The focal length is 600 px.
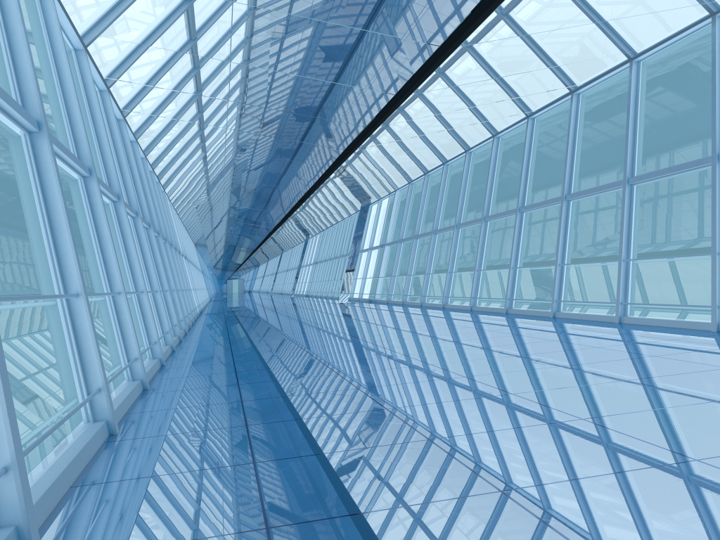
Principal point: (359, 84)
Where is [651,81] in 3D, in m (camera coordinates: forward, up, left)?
(47.18, 0.20, -23.10)

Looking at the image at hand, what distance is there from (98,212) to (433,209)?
32.9m

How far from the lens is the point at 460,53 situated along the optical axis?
762 centimetres

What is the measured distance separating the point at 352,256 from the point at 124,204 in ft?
62.4

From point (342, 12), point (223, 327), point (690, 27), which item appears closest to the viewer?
point (342, 12)

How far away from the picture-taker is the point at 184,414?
4651 mm

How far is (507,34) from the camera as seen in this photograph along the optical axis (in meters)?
7.37

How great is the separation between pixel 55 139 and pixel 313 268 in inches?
1585

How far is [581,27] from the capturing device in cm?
791

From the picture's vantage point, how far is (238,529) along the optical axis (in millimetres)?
2377

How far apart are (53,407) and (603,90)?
1601 inches

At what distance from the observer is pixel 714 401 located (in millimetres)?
3931

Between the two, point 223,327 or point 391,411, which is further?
point 223,327

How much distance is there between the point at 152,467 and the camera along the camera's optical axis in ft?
10.8

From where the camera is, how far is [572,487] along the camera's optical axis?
258cm

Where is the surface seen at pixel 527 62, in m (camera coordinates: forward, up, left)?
(9.07, 0.34, -2.56)

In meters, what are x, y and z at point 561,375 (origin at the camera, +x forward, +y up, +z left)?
(5.22, -2.56, -1.77)

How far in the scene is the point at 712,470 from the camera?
8.77ft

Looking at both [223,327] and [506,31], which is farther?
[223,327]

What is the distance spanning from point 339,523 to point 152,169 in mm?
16743

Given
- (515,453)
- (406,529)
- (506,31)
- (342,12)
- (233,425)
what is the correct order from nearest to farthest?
(406,529) < (515,453) < (233,425) < (342,12) < (506,31)

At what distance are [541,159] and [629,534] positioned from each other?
39749 mm

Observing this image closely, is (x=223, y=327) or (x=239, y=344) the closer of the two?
(x=239, y=344)
